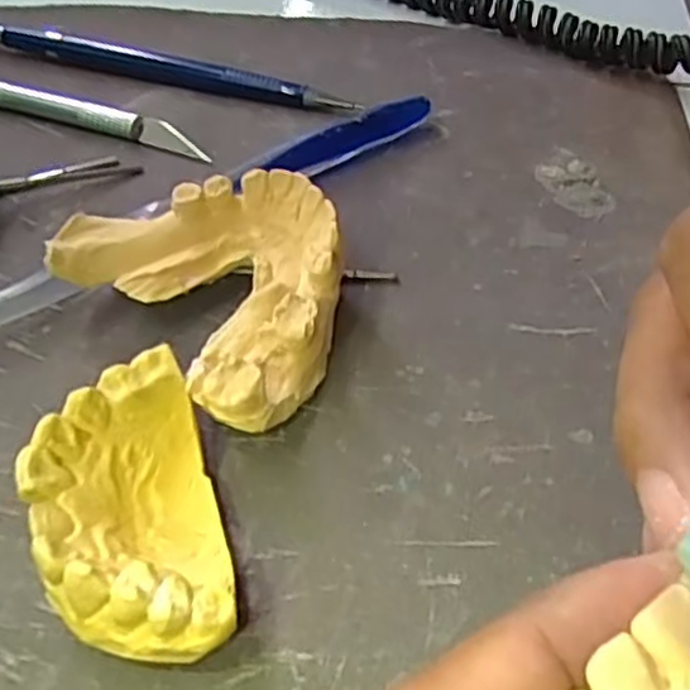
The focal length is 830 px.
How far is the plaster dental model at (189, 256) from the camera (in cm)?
19.6
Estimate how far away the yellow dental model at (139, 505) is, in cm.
15.3
